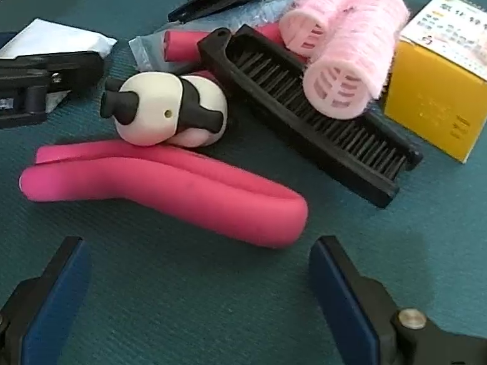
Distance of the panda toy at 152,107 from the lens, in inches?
5.1
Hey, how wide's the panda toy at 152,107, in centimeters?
2.5
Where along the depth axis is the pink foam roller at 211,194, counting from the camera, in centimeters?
12.1
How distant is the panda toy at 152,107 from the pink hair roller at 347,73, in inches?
2.6
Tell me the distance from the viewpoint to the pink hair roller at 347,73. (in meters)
0.114
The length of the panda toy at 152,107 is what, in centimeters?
4.7
